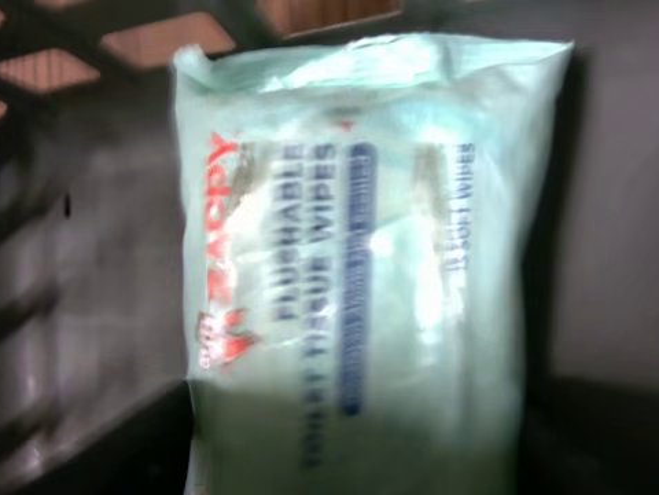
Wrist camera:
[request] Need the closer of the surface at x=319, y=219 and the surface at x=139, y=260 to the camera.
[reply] the surface at x=319, y=219
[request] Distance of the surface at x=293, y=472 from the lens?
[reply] 7.6 centimeters
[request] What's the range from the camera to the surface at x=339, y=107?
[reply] 7.6 centimeters
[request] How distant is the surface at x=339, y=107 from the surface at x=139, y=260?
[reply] 7.9 centimeters
